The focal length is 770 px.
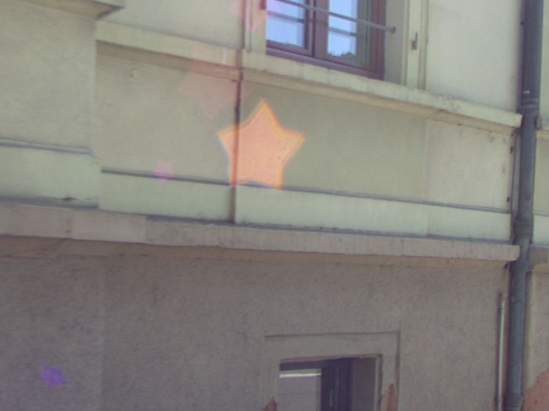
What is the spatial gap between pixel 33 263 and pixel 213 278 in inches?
48.9

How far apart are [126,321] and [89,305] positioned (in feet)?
0.63

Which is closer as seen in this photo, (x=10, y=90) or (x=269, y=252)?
(x=10, y=90)

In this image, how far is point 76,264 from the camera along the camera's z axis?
2.68 m

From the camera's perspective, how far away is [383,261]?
4510 millimetres

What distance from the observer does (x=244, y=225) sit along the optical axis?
12.1 feet

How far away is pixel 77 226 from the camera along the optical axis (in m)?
2.58

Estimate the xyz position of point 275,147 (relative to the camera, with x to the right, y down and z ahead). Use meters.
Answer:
(-0.01, -0.28, 4.03)

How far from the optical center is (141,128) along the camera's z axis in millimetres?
3485

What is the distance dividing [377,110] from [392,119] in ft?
0.42

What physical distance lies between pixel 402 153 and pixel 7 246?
2730 millimetres

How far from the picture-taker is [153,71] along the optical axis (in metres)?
3.53

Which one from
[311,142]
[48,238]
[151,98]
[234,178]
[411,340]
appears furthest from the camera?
[411,340]

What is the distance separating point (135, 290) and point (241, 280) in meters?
0.62

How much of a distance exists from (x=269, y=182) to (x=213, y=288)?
62 centimetres

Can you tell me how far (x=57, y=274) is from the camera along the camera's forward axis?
2.62 m

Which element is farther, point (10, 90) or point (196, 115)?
point (196, 115)

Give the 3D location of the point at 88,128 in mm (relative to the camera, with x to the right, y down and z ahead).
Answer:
(-680, -281, 2812)

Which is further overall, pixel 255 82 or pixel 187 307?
pixel 255 82

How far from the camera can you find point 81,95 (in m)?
2.81

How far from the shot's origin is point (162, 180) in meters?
3.53

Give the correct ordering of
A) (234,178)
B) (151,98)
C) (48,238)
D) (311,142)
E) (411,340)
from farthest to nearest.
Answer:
(411,340) > (311,142) > (234,178) > (151,98) > (48,238)

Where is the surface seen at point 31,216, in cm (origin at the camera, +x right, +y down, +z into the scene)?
(-79, 3, 245)
